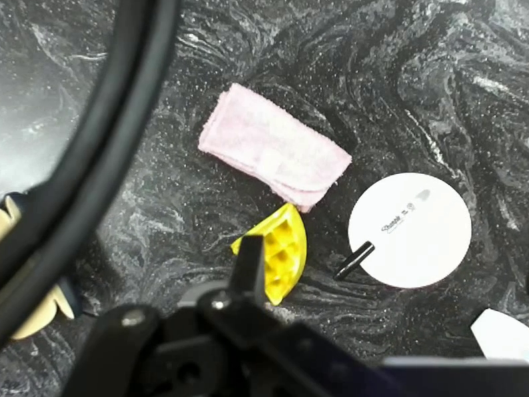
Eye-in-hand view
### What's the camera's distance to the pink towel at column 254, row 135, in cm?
It's roughly 49.7 centimeters from the lens.

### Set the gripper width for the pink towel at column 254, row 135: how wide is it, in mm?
Close to 72 millimeters.

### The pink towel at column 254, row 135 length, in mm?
Around 141 millimeters long.

